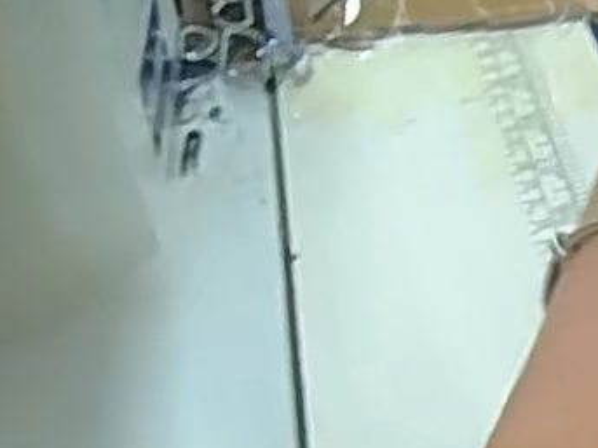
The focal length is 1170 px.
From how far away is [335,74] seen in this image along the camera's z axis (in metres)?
0.434

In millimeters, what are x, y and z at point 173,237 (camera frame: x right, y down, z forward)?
(-39, 5, 376)

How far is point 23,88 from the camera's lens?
0.310 metres

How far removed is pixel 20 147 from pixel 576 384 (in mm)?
165

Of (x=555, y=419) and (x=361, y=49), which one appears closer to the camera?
(x=555, y=419)

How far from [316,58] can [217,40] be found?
0.039 meters

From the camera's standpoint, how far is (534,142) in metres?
0.392

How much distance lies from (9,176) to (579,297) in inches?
6.27

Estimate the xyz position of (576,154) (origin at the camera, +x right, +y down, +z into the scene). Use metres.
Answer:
(0.093, -0.024, 0.385)

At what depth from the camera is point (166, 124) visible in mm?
422

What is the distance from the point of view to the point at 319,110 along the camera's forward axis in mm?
421

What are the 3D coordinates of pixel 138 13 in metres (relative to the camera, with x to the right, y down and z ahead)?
(-0.050, -0.067, 0.384)

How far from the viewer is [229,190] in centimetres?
39.3

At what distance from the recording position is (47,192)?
332mm

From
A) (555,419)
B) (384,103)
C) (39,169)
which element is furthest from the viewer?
(384,103)

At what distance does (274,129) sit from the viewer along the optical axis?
1.375 feet

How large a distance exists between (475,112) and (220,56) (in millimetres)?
102

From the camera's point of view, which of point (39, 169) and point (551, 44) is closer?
point (39, 169)

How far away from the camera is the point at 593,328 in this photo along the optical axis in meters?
0.235

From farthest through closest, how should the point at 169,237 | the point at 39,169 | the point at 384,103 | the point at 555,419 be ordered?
the point at 384,103, the point at 169,237, the point at 39,169, the point at 555,419

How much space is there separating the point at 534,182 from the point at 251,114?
10.7cm

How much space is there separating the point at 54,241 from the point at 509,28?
0.649 ft
